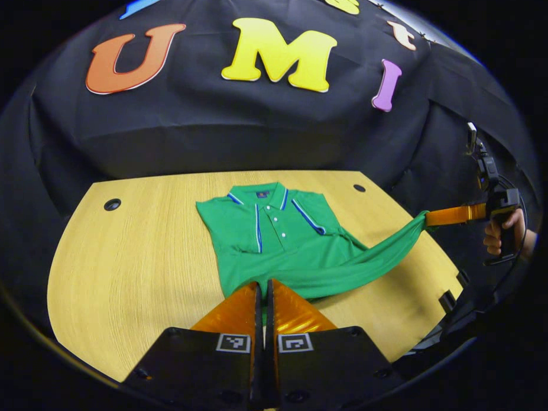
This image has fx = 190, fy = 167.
Q1. From where this photo was taken, how far away is the spot at (268, 184) in centimeters?
A1. 56.7 cm

Q2. Is the spot at (222, 236) more in the foreground than the spot at (204, 290)? (Y/N)
A2. N

Q3. Estimate the extra distance from the camera to the spot at (363, 118) compared with the spot at (363, 317). [centimeters]
A3. 30.3 cm

Q4. I need to know if the spot at (298, 340) is closer than 3.2 cm to the camera. (Y/N)
A4. N

Q5. How far is the spot at (171, 239) from where the picture was taken in centimeters?
A5. 35.0 cm

Q6. What's the as-the-crow-flies distance from the spot at (204, 290) to the spot at (171, 239) in centimeters?
A6. 14.7 cm

Q7. Say how far the spot at (268, 184) is from the spot at (222, 236). [centimeters]
A7. 25.7 cm

